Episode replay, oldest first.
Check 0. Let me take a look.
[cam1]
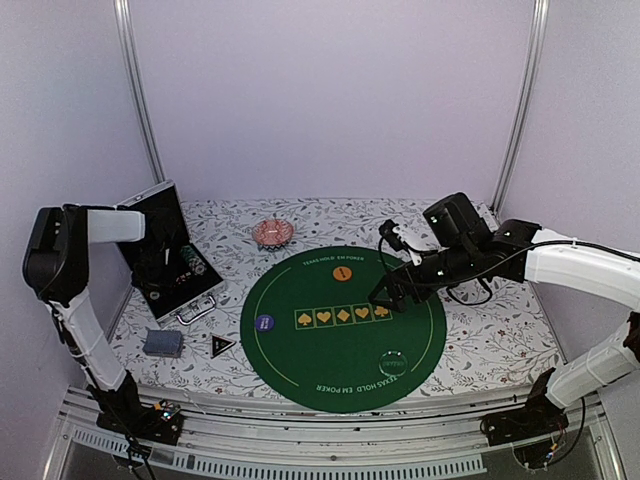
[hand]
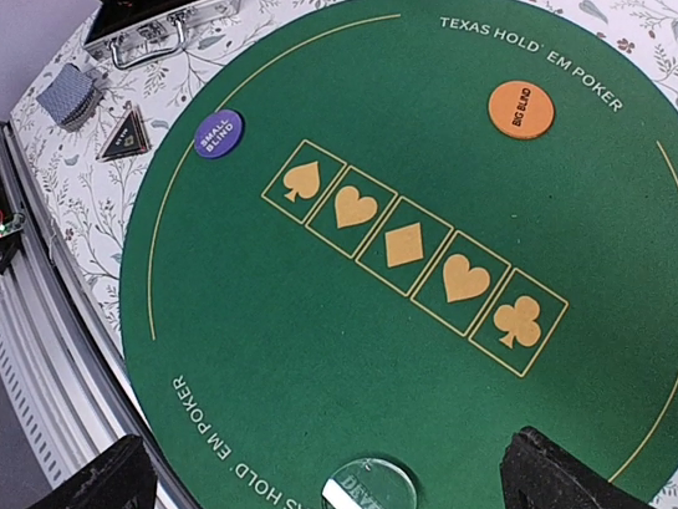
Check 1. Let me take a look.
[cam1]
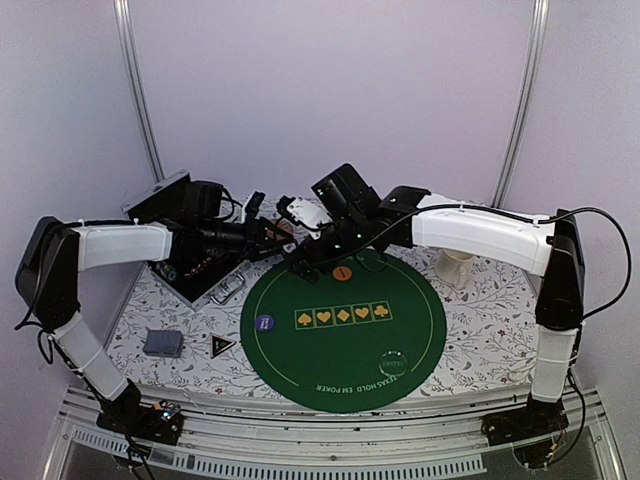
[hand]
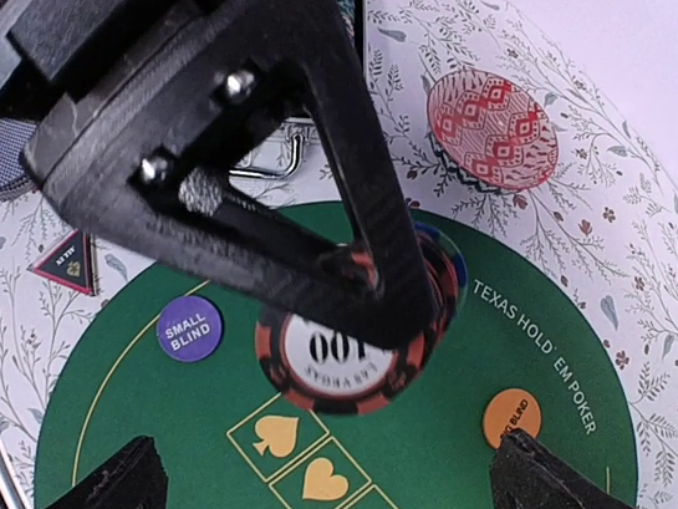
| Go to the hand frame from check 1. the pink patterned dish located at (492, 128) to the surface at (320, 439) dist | 29.6 cm |
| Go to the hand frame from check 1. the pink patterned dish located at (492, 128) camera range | 35.8 cm |
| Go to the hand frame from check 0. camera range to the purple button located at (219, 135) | 33.8 cm |
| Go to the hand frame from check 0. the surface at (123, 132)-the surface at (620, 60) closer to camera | the surface at (620, 60) |
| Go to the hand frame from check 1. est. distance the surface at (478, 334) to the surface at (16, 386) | 35.6 cm |
